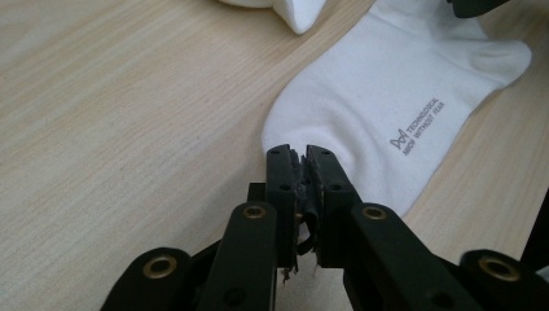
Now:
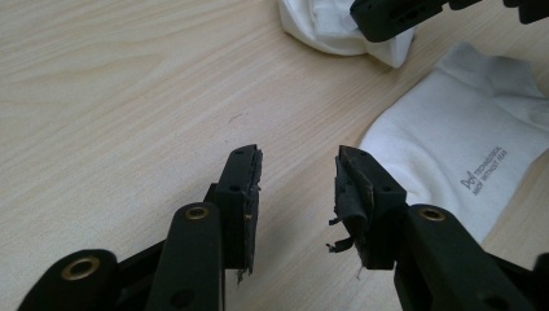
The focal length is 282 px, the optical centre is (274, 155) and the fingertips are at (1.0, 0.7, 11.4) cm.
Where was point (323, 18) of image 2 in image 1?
out of view
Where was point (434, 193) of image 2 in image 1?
[357, 156]
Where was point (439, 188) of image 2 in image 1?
[362, 150]
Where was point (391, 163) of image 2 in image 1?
[310, 126]
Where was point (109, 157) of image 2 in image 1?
out of view
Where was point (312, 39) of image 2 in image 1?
out of view
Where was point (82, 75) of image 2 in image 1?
out of view
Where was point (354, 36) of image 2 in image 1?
out of view
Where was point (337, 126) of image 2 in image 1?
[250, 91]
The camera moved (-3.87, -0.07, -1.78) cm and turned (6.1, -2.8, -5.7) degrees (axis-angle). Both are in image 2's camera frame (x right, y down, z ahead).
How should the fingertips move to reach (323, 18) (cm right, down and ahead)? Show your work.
In image 1: out of view, so can't triangulate
Depth ≈ 17.2 cm
Right of the camera = (x − centre x) × depth ÷ focal length = (323 − 274) × 17.2 ÷ 282 = 3.0 cm
Down from the camera = (y − centre y) × depth ÷ focal length = (18 − 155) × 17.2 ÷ 282 = -8.4 cm
Offset = (right, down, depth) − fingertips = (3.0, -8.4, 17.2) − (1.0, 0.7, 11.4) = (2.0, -9.1, 5.8) cm
Is that point where the fingertips would close? no
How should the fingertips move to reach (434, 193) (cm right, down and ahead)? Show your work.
In image 1: (357, 156)
Lens distortion: small
Corrected for the turn = (357, 156) rotated by (-6.1, 2.8, 5.7) degrees = (371, 196)
Disparity in x = 371 − 434 = -63 px
Pixels from centre = 371 − 274 = 97 px
Depth = (focal length × move right − pixels from centre × move ahead) ÷ disparity = (282 × (-3.87) − 97 × (-1.78)) ÷ (-63) = (-1091.34 − (-172.66)) ÷ (-63) = -918.68 ÷ (-63) = 14.6 cm
Right of the camera = (x − centre x) × depth ÷ focal length = (434 − 274) × 14.6 ÷ 282 = 8.3 cm
Down from the camera = (y − centre y) × depth ÷ focal length = (193 − 155) × 14.6 ÷ 282 = 2.0 cm
Offset = (right, down, depth) − fingertips = (8.3, 2.0, 14.6) − (1.0, 0.7, 11.4) = (7.3, 1.3, 3.2) cm
Is that point where the fingertips would close? no
